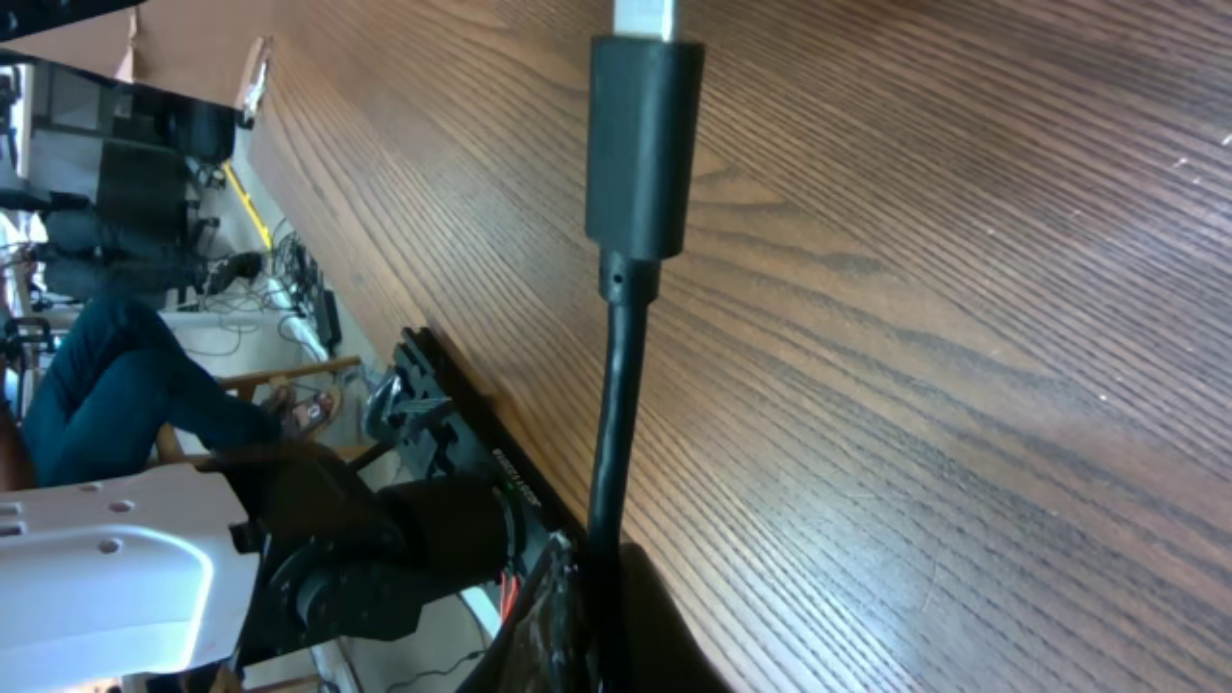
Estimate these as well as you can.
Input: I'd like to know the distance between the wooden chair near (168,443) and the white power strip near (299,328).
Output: ~97 centimeters
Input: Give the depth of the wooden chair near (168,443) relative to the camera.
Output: ~159 centimeters
